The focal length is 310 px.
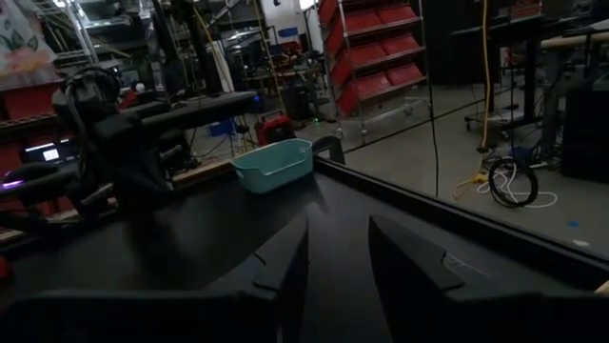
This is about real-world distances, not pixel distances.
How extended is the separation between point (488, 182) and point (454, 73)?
2348 mm

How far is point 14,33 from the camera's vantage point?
1.823 meters

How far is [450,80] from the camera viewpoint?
384.9 cm

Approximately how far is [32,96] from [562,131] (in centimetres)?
342.5

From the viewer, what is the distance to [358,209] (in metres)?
0.466

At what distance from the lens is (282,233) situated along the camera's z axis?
87mm

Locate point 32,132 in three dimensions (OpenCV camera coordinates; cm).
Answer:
(-181.7, -26.8, 202.8)

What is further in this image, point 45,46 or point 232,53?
point 232,53

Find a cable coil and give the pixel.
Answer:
[515, 181]

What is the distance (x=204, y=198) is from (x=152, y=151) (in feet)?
0.538

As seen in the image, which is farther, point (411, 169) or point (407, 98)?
point (407, 98)

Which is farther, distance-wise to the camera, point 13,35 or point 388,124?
point 388,124

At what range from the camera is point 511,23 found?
7.491ft

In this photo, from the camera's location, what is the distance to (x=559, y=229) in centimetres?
153.4

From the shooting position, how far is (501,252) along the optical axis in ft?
1.045

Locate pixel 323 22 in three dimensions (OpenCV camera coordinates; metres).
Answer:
(0.170, -1.629, 3.331)

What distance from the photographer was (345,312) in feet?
0.946

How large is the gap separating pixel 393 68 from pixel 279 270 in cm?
392.6
